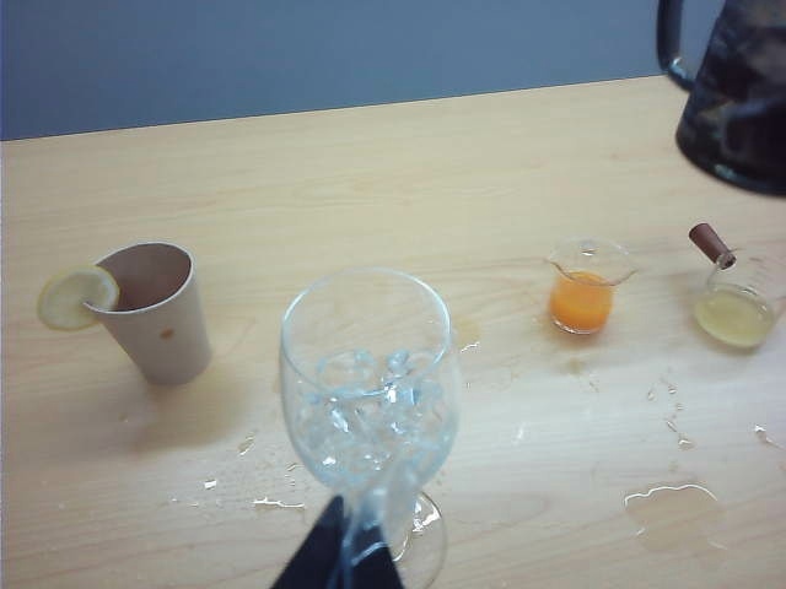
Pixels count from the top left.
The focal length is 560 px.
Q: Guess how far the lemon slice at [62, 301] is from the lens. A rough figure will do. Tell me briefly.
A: It's 36 centimetres away.
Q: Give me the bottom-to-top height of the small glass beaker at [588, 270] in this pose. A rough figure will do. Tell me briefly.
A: I'd say 5 centimetres.
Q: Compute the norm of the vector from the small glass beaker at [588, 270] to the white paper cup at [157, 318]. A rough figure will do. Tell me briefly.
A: They're about 37 centimetres apart.
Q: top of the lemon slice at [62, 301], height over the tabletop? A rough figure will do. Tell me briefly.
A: It reaches 11 centimetres.
